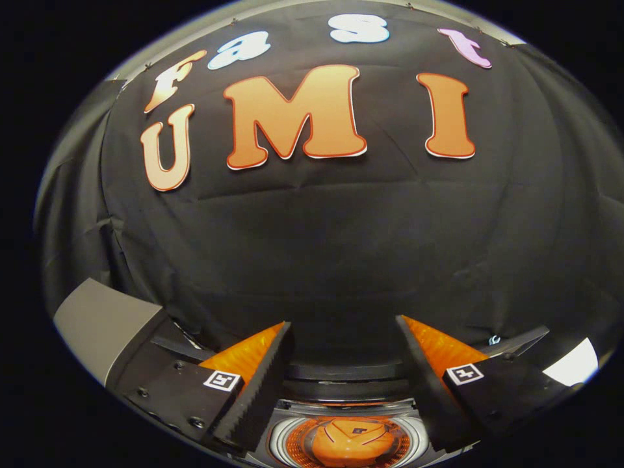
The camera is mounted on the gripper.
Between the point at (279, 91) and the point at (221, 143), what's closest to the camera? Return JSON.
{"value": "point at (279, 91)"}
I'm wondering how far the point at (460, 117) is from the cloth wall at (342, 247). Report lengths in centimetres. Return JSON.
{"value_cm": 60.0}
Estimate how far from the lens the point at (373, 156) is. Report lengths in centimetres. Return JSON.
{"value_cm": 50.0}
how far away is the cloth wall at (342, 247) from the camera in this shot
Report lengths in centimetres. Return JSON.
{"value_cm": 60.9}
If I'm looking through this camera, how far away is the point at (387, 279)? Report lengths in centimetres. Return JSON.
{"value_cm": 63.5}
